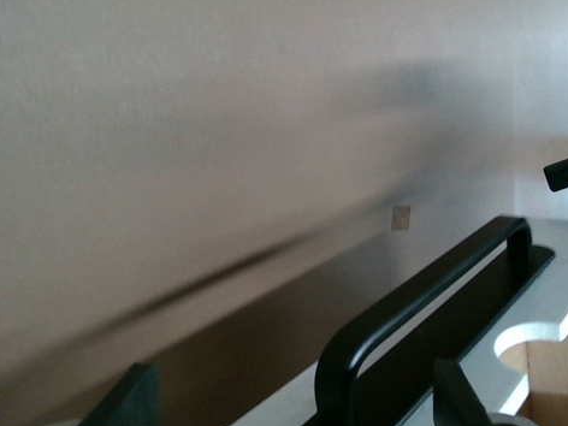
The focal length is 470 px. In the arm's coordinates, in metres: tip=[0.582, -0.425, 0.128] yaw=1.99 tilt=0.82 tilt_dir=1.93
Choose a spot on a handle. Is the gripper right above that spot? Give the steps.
Handle: pixel (345, 351)
Spot straight below the gripper: (298, 370)
Error right in the image ≈ 0.011 m
Error up in the image ≈ 0.007 m
Image right, in the arm's axes = (cos(yaw), sin(yaw)) = (cos(1.99), sin(1.99)) = (-0.407, 0.913)
Image up, in the arm's axes = (-sin(yaw), cos(yaw)) = (-0.913, -0.407)
Move = error right * image right + error up * image up = 0.011 * (-0.407, 0.913) + 0.007 * (-0.913, -0.407) = (-0.011, 0.007) m
Goal = tip + move = (0.582, -0.425) + (-0.011, 0.007) = (0.571, -0.418) m
Distance to move = sqrt((-0.011)^2 + 0.007^2) = 0.013 m
Lined up (within 0.02 m)? 0.013 < 0.02, so yes
